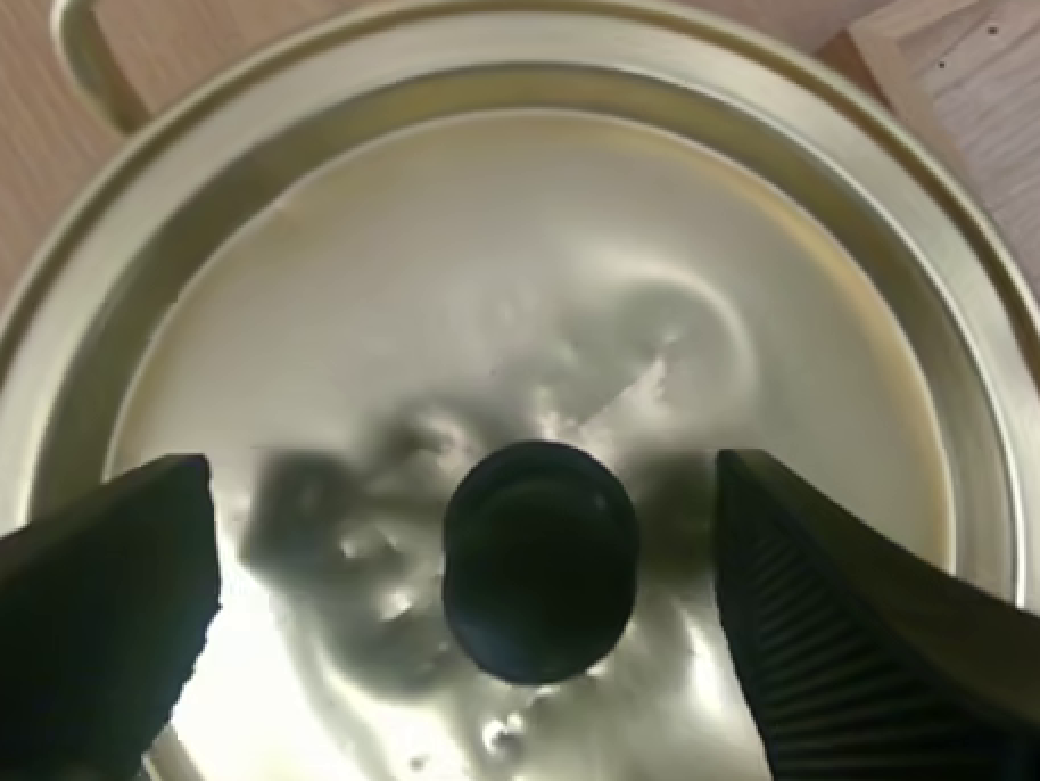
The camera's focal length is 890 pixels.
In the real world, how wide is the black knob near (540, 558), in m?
about 0.023 meters

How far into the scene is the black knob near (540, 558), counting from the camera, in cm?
about 10.5 centimeters

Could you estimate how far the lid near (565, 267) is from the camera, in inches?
about 5.4 inches

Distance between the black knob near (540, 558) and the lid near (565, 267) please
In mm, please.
about 48 millimeters

